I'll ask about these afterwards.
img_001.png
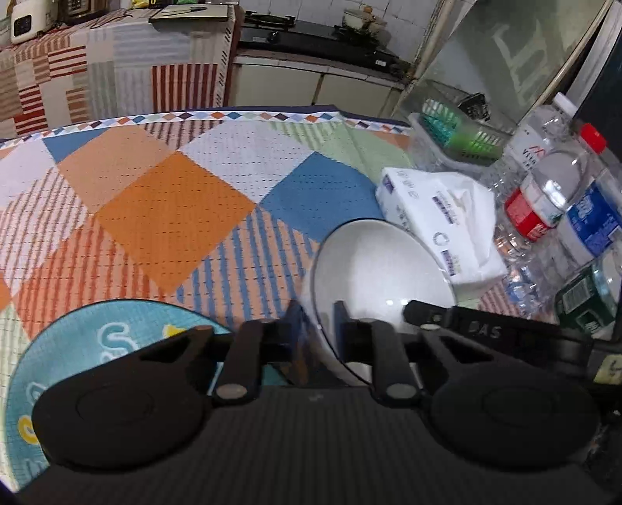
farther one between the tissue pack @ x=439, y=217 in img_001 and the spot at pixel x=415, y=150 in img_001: The spot at pixel x=415, y=150 in img_001
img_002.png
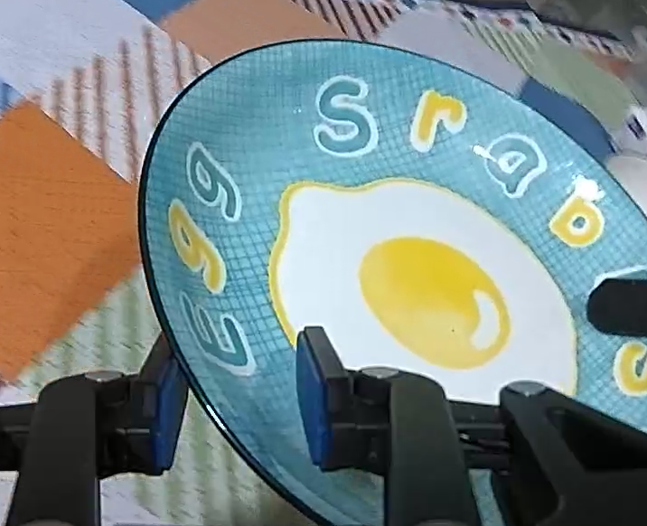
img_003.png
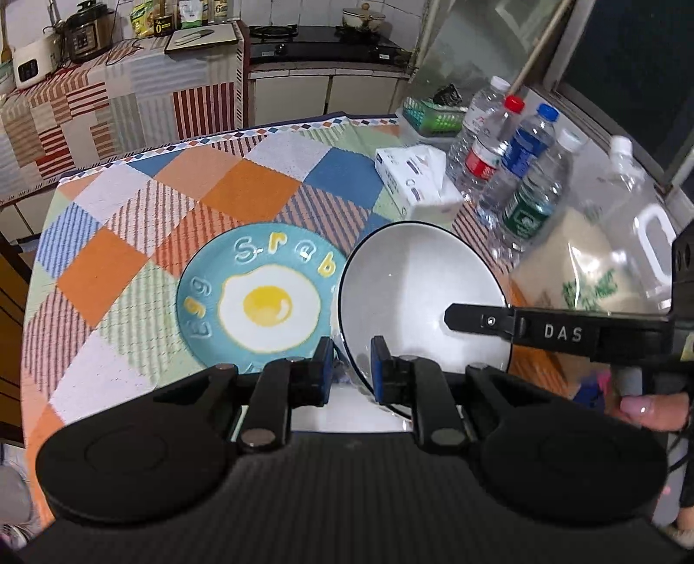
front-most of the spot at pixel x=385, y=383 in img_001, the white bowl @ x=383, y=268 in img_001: The spot at pixel x=385, y=383 in img_001
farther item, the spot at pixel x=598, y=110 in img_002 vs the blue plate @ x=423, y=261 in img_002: The spot at pixel x=598, y=110 in img_002
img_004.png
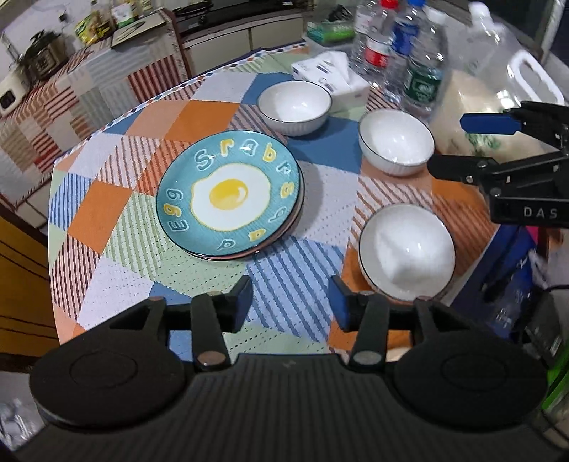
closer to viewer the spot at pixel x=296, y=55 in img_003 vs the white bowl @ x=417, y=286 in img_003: The white bowl @ x=417, y=286 in img_003
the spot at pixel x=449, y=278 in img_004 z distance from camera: 0.248 meters
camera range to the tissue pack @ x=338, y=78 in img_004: 0.427 meters
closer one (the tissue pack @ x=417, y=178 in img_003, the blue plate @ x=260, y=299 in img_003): The blue plate
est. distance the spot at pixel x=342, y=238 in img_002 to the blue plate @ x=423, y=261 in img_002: 0.029 meters
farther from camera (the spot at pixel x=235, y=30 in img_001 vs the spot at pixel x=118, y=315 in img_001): The spot at pixel x=235, y=30 in img_001
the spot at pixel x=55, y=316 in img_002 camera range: 0.292 meters
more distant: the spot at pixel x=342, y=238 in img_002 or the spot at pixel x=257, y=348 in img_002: The spot at pixel x=342, y=238 in img_002
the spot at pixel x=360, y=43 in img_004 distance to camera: 0.458 meters
